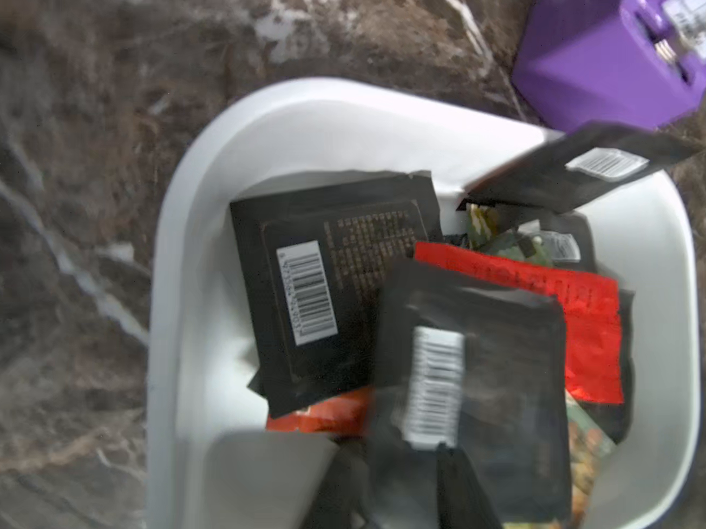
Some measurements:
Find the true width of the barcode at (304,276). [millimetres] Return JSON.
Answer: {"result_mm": 16}
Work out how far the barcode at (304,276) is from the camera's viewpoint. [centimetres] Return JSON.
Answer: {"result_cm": 13.9}
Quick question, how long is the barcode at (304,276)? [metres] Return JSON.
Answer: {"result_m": 0.035}
